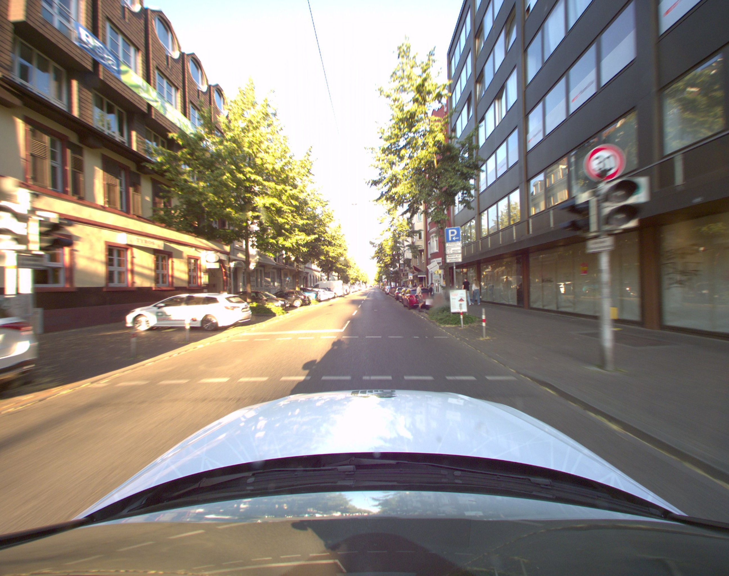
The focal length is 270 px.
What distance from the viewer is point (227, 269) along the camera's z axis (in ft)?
75.2

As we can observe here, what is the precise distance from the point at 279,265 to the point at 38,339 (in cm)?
2966

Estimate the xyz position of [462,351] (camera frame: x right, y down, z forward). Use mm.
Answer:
(2228, 1551, 6567)

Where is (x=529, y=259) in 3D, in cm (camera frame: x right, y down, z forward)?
(777, -130, 1324)

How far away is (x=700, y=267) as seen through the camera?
20.8ft

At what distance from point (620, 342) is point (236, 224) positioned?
50.2 feet

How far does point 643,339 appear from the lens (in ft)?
20.7

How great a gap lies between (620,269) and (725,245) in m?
2.55

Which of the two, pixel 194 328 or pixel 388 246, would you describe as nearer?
pixel 194 328

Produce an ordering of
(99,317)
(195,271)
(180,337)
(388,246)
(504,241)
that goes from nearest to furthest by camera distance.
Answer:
(180,337)
(99,317)
(504,241)
(195,271)
(388,246)

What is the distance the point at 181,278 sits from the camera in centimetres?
1742

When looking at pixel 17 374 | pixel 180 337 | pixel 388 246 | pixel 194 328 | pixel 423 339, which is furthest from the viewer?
pixel 388 246

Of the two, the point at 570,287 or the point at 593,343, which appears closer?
the point at 593,343

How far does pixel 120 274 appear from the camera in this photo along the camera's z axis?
45.5ft

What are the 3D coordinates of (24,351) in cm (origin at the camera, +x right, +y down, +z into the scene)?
(-506, 95, 400)

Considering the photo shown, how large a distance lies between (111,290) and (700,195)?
65.3 feet

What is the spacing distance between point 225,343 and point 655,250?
40.0 ft

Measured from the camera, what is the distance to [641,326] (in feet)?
25.4

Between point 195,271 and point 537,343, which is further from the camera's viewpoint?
point 195,271

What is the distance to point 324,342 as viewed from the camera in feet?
25.2

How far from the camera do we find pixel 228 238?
51.5ft

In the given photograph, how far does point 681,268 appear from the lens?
22.0ft

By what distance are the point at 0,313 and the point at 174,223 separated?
11.2 m
